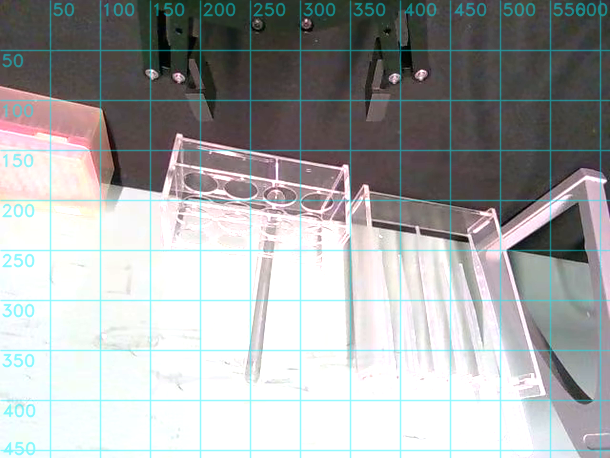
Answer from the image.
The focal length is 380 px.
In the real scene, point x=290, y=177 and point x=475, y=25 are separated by 189 millimeters, point to point.
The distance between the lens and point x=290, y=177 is 354 millimeters.
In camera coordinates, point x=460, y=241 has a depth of 456 millimeters.
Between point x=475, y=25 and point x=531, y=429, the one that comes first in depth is point x=475, y=25.
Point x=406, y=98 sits 279 millimeters from the camera.
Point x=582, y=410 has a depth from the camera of 311 millimeters.
